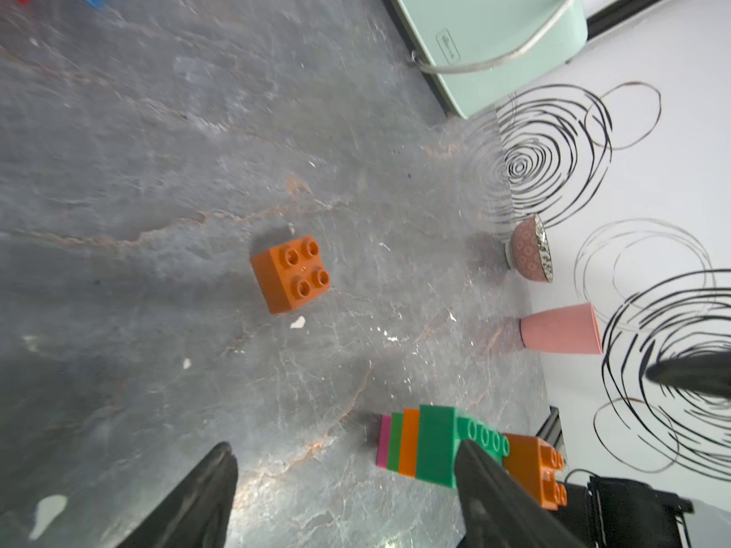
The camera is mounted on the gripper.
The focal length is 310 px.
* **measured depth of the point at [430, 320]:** 30.7 centimeters.
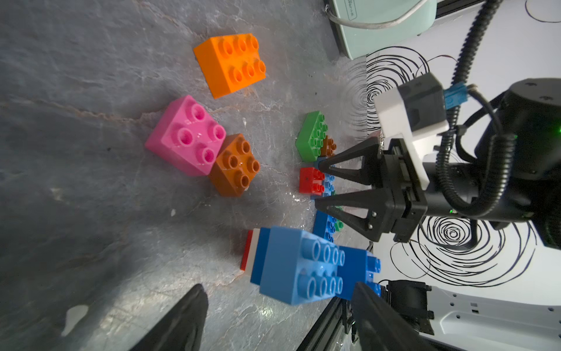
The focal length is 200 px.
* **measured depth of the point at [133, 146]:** 10.2 centimeters.
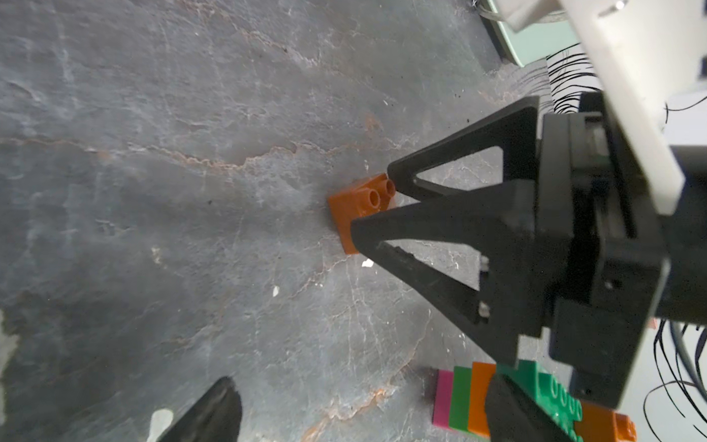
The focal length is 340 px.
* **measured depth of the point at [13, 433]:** 8.9 centimeters.
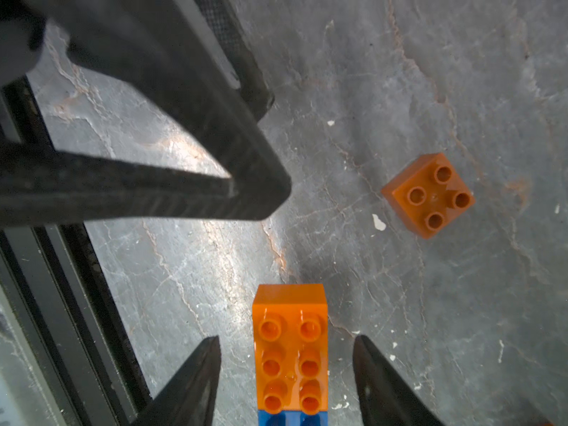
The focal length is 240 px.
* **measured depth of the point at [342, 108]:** 14.0 centimeters.
